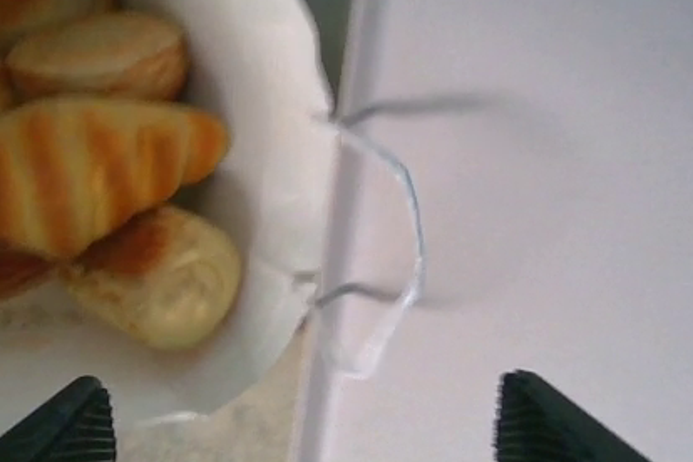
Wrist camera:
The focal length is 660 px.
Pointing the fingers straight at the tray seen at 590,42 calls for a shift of 0.084 m to the right and 0.021 m up.
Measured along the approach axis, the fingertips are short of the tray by 0.122 m.
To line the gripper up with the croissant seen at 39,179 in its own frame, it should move 0.116 m to the left and 0.058 m down.
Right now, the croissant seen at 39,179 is 0.225 m from the gripper tips.
